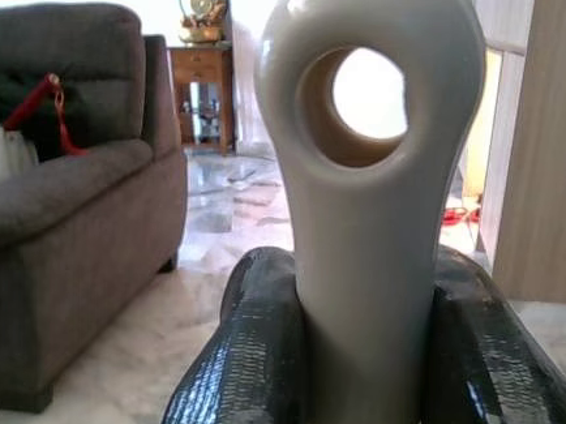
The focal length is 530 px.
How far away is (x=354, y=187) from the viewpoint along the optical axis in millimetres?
65

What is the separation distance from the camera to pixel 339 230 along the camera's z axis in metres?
0.068

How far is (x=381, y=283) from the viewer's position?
70 millimetres

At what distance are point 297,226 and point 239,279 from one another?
0.079 ft

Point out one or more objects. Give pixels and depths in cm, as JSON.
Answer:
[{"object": "broom handle", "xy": [369, 196], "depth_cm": 6.5}]

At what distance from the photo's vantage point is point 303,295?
76 mm

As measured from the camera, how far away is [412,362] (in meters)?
0.077

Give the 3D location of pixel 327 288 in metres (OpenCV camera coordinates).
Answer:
(0.006, 0.011, 0.072)

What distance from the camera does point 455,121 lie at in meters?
0.064

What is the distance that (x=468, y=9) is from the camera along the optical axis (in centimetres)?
6.4

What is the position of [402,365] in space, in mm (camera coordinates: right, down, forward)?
(18, 23, 77)

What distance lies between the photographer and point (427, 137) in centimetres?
6.3

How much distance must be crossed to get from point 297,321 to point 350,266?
0.42 inches
